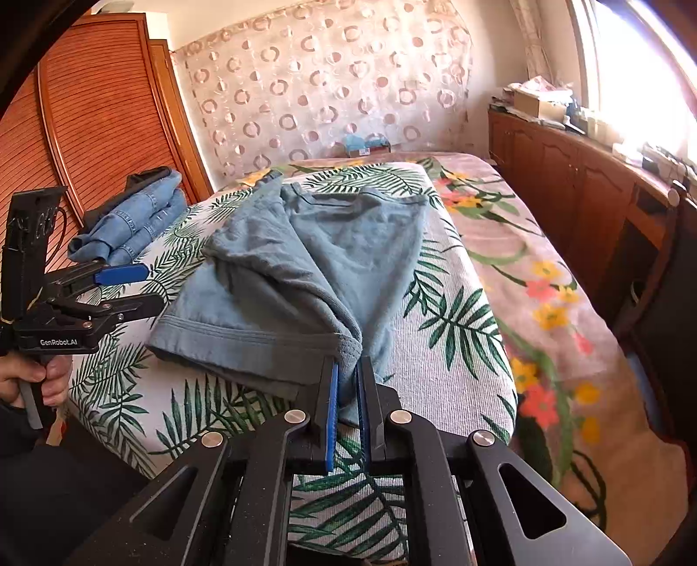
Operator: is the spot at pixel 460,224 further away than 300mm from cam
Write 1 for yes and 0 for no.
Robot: 1
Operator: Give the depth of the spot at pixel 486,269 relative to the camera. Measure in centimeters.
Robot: 57.0cm, roughly.
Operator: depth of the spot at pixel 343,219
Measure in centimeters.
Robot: About 28.9cm from the camera.
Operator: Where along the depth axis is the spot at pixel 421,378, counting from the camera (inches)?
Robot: Approximately 6.0in.
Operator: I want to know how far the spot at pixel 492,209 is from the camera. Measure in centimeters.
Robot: I'd estimate 76.6cm.
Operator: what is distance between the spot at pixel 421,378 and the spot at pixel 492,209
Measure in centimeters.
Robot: 83.0cm or so.
